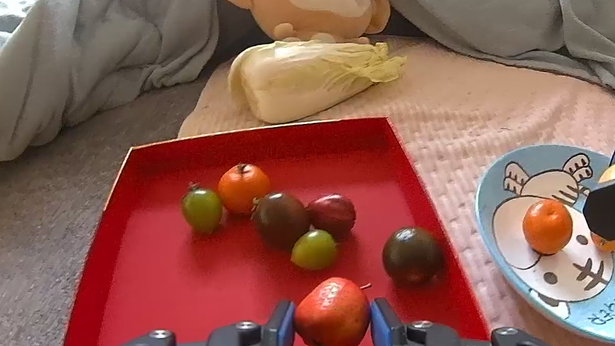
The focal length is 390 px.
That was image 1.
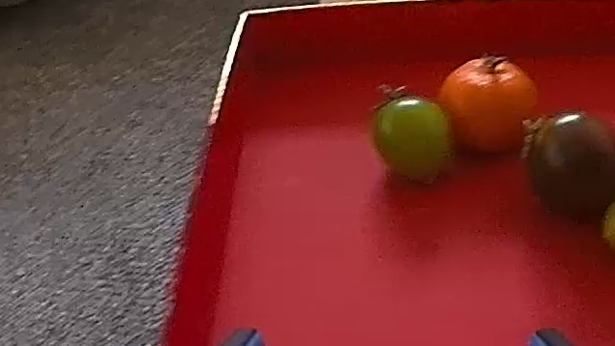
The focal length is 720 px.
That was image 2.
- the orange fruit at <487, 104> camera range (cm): 28.2
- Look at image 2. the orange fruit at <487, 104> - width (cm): 3.8
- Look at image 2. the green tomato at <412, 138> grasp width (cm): 3.0
